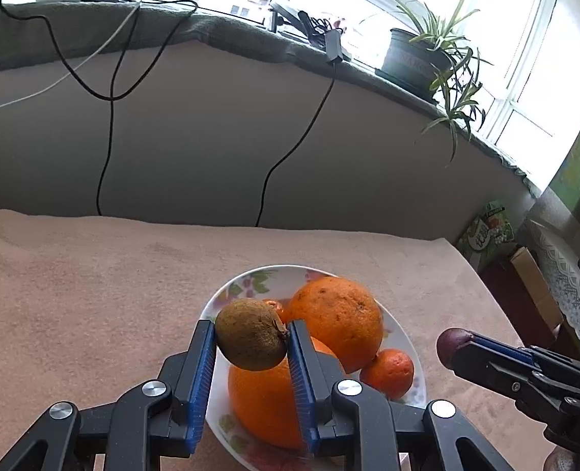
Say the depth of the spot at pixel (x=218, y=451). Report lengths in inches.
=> 6.0
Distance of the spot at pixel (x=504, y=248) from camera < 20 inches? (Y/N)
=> N
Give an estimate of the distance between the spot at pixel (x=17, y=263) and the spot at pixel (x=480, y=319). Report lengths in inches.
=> 21.4
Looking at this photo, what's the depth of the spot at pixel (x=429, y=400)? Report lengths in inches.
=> 9.4
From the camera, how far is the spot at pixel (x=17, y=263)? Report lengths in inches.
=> 7.0
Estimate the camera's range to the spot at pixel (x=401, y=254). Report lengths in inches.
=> 16.5
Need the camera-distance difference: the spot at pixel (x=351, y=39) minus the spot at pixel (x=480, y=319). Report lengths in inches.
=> 27.4
